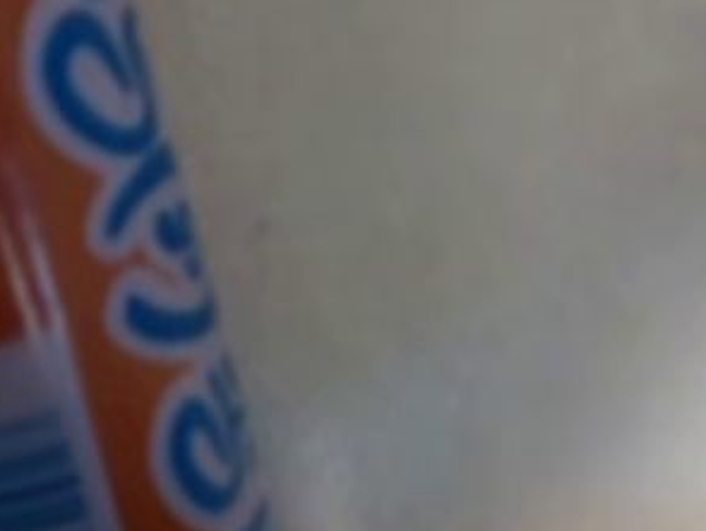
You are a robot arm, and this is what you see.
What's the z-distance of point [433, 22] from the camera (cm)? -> 11.6 centimetres
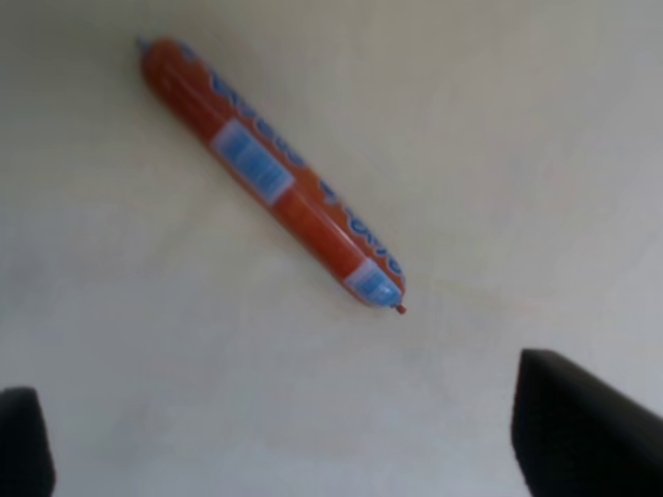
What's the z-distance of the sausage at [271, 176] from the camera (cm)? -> 29.7 centimetres
